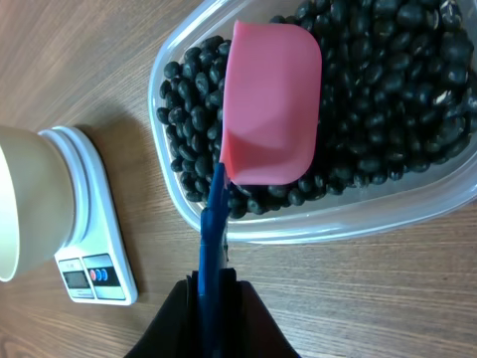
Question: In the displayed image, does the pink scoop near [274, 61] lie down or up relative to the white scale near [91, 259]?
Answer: up

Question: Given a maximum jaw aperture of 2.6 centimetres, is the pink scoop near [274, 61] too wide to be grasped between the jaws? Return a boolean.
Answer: True

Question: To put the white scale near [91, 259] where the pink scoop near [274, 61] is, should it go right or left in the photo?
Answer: right

